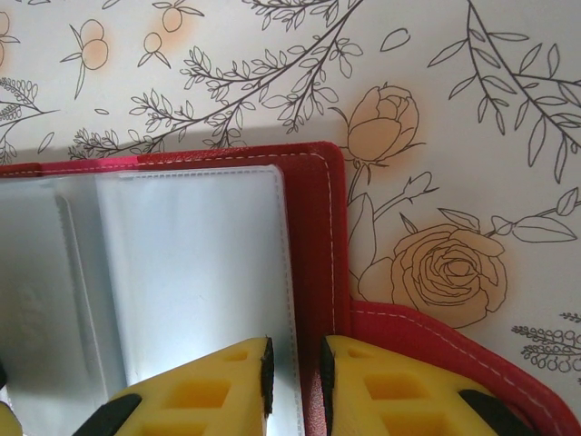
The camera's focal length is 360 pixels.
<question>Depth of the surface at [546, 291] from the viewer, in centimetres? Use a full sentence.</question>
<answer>The distance between the lens and the surface at [546, 291] is 7.9 centimetres.</answer>
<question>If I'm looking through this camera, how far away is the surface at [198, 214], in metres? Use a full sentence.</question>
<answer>The distance between the lens and the surface at [198, 214] is 0.095 metres.</answer>
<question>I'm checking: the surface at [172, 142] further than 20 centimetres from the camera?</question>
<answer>nope</answer>
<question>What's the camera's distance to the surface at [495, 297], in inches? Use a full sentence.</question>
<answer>The distance from the camera to the surface at [495, 297] is 3.3 inches.</answer>
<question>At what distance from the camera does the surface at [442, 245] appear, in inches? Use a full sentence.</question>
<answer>The camera is separated from the surface at [442, 245] by 3.3 inches.</answer>
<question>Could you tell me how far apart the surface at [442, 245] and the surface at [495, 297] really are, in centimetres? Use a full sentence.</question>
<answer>The distance from the surface at [442, 245] to the surface at [495, 297] is 1.7 centimetres.</answer>
